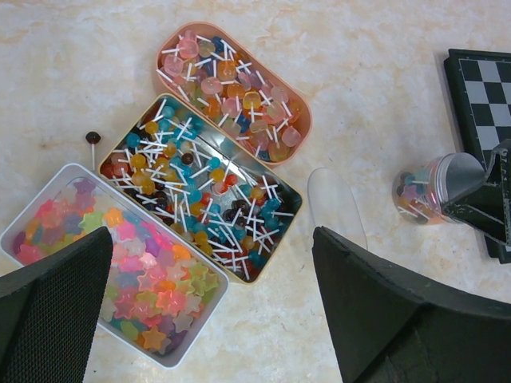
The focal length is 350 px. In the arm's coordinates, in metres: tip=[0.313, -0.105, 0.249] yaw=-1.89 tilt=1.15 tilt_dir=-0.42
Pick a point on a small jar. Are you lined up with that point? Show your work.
Small jar: pixel (429, 185)
Where the gripper would land, going straight down: (162, 264)
Gap right in the picture ≈ 0.305 m
Gap up in the picture ≈ 0.096 m
Picture right, in the arm's axes = (cos(yaw), sin(yaw)) = (cos(-1.89), sin(-1.89)) = (-0.314, -0.949)
Picture up, in the arm's axes = (-sin(yaw), cos(yaw)) = (0.949, -0.314)
Move = gap right × picture right + gap up × picture up = 0.305 × (-0.314, -0.949) + 0.096 × (0.949, -0.314) = (-0.005, -0.320) m
Target = tip + move = (0.313, -0.105) + (-0.005, -0.320) = (0.308, -0.425) m
Length of the move = √((-0.005)² + (-0.320)²) = 0.320 m
Lined up (within 0.02 m)? 0.320 ≥ 0.02, so no
